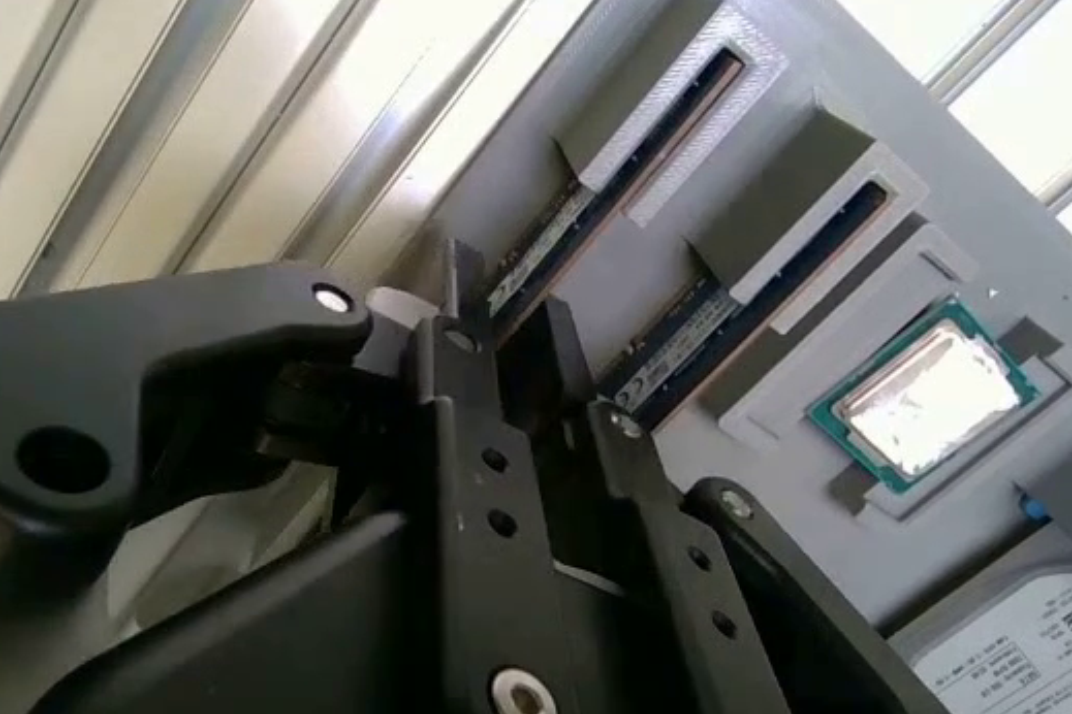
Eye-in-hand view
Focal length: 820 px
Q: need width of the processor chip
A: 4 cm.
